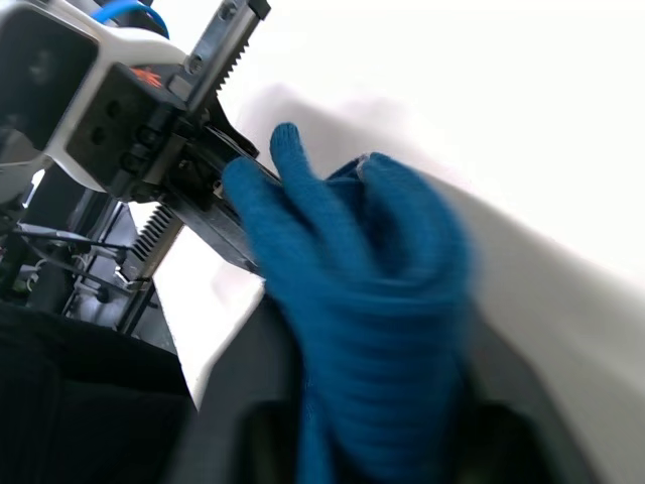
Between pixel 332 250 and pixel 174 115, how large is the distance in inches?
3.34

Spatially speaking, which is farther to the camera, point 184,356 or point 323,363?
point 184,356

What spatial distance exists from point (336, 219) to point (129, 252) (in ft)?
0.413

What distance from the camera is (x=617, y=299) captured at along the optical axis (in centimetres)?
8.3

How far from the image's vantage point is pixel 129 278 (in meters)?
0.165

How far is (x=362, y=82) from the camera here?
0.164 metres

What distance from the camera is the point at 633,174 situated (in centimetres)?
8.8

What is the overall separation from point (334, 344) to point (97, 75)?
0.111 meters

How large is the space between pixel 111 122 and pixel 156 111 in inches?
0.58

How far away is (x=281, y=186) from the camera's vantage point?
89mm

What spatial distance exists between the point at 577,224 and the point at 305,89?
0.456ft

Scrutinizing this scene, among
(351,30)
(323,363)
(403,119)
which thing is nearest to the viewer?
(323,363)

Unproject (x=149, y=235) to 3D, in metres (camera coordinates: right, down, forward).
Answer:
(-0.071, -0.002, 0.162)

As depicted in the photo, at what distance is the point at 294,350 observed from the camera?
0.202ft

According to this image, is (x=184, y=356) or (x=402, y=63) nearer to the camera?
(x=402, y=63)

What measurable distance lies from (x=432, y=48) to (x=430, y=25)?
12 mm

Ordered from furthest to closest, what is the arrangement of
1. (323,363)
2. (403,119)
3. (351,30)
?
(351,30) → (403,119) → (323,363)

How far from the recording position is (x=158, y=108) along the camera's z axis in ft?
0.392

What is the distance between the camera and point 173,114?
0.122 meters

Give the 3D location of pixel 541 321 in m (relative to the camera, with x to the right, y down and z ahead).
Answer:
(0.052, 0.019, 0.091)

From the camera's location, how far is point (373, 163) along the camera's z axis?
0.322 feet

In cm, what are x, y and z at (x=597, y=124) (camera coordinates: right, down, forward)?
(6.9, -2.9, 9.7)
